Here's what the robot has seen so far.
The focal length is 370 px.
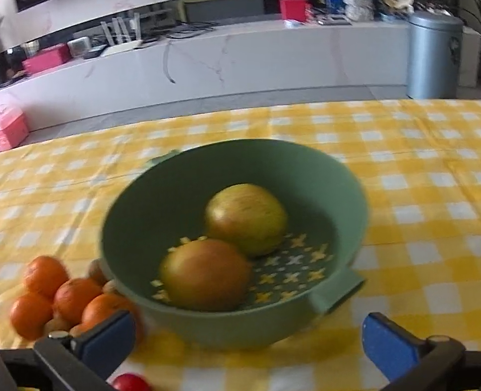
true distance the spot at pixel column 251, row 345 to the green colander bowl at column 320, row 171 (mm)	157
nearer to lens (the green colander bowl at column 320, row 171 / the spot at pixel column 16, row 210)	green colander bowl at column 320, row 171
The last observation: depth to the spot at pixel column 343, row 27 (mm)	1540
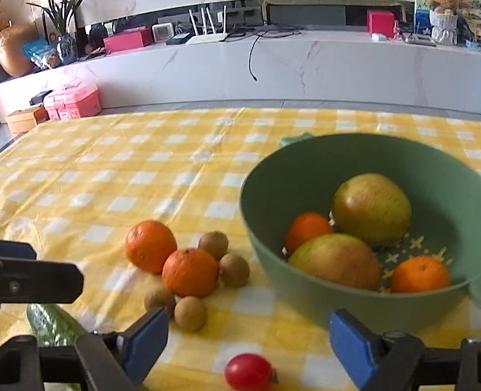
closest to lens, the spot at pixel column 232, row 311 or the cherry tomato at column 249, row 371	cherry tomato at column 249, row 371
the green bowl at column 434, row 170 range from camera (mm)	299
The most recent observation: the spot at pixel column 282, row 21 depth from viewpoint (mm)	1851
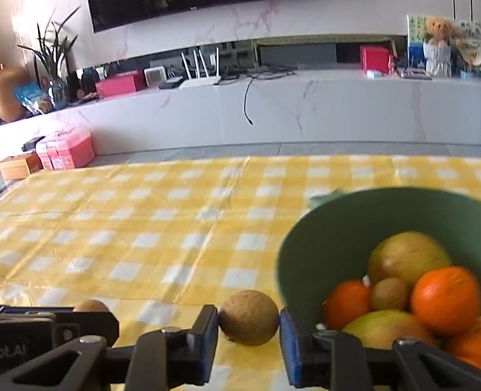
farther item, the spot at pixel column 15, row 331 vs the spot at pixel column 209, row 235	spot at pixel column 209, row 235
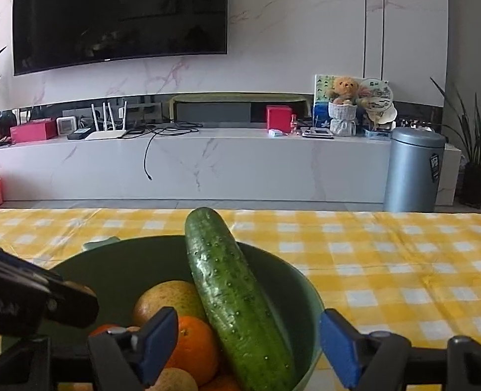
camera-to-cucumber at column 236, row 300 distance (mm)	210
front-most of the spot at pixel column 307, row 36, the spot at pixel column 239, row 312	spot at pixel column 239, row 312
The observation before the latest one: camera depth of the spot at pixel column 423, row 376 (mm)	64
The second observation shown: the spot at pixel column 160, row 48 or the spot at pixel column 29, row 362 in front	spot at pixel column 29, row 362
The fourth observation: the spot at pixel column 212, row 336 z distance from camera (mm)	207
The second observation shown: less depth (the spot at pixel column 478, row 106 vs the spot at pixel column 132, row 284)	spot at pixel column 132, row 284
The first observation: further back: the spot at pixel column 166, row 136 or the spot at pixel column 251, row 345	spot at pixel column 166, row 136
